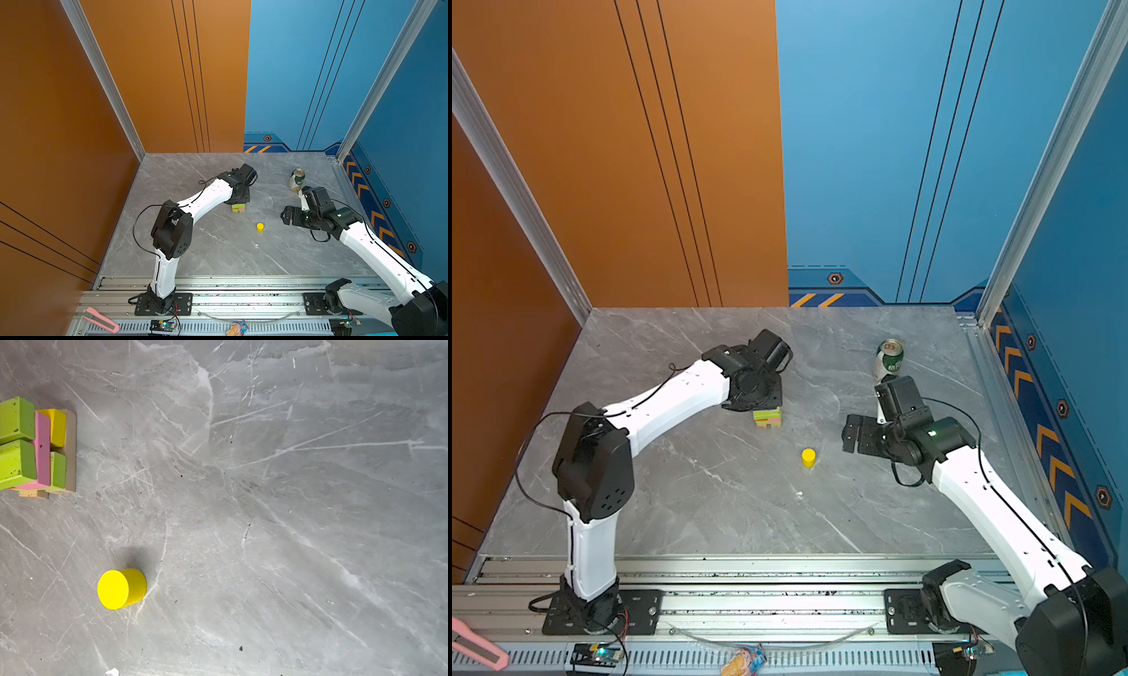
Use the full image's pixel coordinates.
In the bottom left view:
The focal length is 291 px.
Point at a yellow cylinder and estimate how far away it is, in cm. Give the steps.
Pixel: (121, 588)
Edges: (98, 595), (146, 579)
Size in the image = √((146 - 98)² + (595 - 579)²) = 51 px
True size ≈ 4.0 cm
Depth = focal length · true size / size in the image = 291 · 4.0 / 51 = 22.8 cm
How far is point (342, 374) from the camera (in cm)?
22.1
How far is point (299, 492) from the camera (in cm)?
22.6
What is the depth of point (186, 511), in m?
0.254
